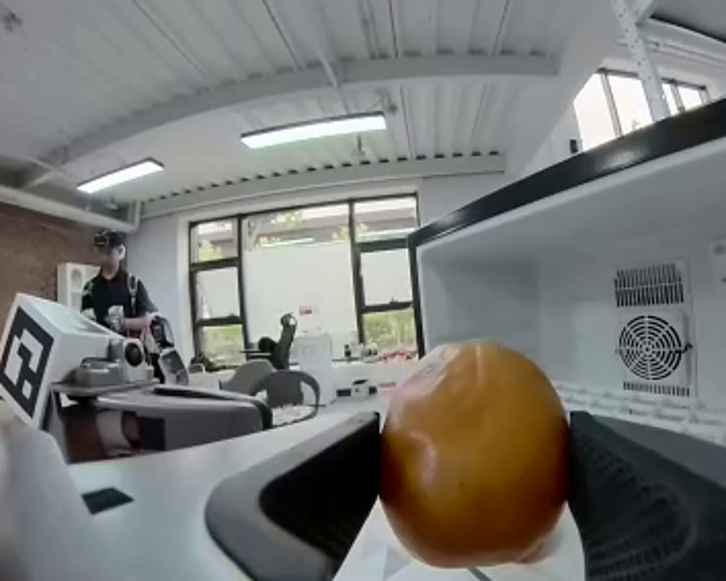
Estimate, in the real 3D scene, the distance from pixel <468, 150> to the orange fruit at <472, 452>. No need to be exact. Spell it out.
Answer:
Three thousand eight hundred eighteen millimetres.
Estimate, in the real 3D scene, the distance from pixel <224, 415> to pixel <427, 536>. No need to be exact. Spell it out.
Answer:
One hundred forty-four millimetres.
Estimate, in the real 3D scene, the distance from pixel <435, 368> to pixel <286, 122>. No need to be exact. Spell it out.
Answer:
Three thousand two hundred twenty-eight millimetres.
